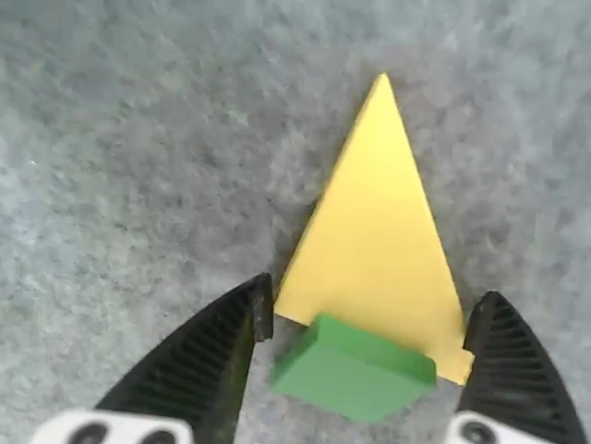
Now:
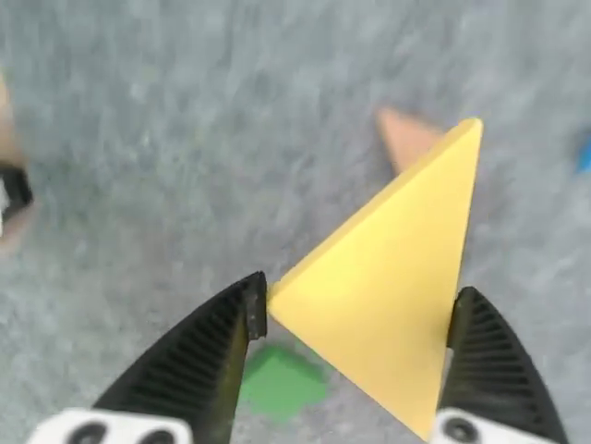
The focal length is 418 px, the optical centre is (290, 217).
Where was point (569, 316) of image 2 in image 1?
out of view
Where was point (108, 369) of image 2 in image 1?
[84, 290]
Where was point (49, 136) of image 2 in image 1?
out of view
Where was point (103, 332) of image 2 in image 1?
[89, 223]
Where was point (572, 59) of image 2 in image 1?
out of view
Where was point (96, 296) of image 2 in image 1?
[89, 152]
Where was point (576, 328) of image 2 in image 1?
out of view
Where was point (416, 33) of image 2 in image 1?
out of view
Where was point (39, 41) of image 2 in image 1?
out of view
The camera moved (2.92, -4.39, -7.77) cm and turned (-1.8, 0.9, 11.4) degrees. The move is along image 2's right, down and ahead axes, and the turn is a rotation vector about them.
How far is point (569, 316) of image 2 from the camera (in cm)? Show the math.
In image 1: out of view, so can't triangulate
Estimated depth ≈ 21.2 cm
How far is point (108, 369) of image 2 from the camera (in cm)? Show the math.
In image 1: (84, 290)
Lens distortion: small
With the camera's turn undone = (84, 290) rotated by (1.8, -0.9, -11.4) degrees = (94, 317)
Shift in y = 317 - 369 = -52 px
Pixels from centre = 317 - 217 = 100 px
Depth = (focal length × move down - pixels from centre × move ahead) / shift = (418 × (-4.39) - 100 × (-7.77)) / (-52) = (-1835.02 - (-777)) / (-52) = -1058.02 / (-52) = 20.3 cm
